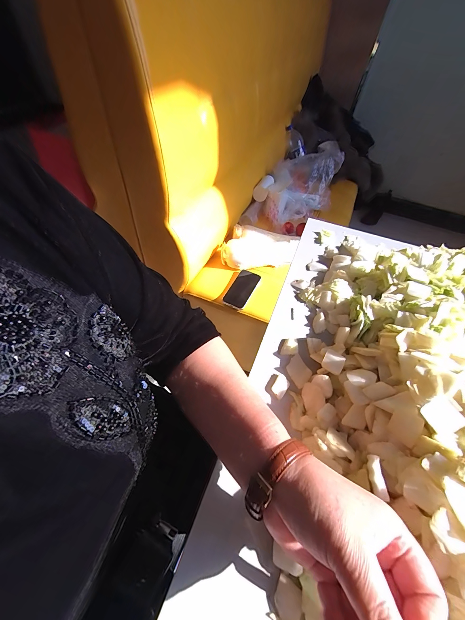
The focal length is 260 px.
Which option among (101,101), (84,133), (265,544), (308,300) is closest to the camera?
(265,544)

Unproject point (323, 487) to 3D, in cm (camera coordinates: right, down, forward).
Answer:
(6.2, 12.0, 17.6)

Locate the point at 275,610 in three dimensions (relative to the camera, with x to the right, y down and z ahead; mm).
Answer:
(35, 244, 211)

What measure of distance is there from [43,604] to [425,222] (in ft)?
8.777

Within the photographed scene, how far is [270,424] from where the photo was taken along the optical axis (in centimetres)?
22.2

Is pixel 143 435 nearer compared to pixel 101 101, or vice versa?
pixel 143 435

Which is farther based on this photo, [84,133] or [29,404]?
[84,133]

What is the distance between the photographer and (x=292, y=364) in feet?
1.139

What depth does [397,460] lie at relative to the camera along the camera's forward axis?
23.2cm

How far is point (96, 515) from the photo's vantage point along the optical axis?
0.176 meters

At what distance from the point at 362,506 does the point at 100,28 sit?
0.713 meters

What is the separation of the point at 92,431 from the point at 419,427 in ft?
0.895

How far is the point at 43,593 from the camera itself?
14.8 centimetres

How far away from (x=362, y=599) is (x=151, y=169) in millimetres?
692

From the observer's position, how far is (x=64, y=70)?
0.504 meters

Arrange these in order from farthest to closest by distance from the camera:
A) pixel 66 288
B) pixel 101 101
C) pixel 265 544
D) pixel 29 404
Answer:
pixel 101 101
pixel 265 544
pixel 66 288
pixel 29 404

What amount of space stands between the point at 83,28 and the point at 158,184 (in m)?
0.260

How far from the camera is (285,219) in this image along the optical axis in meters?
1.116

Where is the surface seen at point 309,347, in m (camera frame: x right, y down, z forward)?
(0.105, 0.051, 0.359)

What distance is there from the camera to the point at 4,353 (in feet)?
0.481

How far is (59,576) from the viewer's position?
155 millimetres

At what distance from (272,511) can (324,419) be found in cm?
12.1

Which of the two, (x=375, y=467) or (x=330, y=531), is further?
(x=375, y=467)
